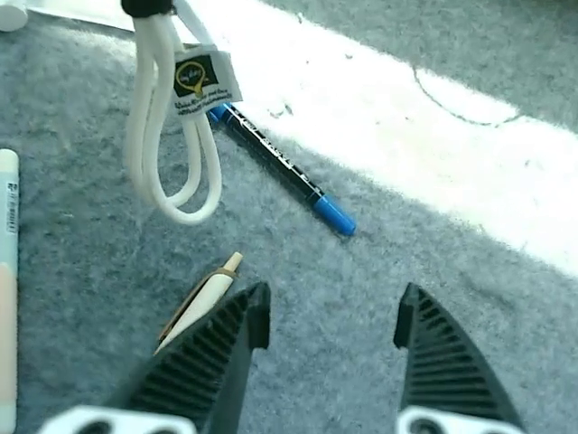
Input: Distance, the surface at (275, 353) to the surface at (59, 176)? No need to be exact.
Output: 0.15 metres
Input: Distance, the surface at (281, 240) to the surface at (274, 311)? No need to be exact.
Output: 0.04 metres
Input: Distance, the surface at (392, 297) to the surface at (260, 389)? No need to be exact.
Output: 0.08 metres
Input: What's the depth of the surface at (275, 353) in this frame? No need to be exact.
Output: 0.20 metres
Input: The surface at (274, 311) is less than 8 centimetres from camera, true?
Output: no
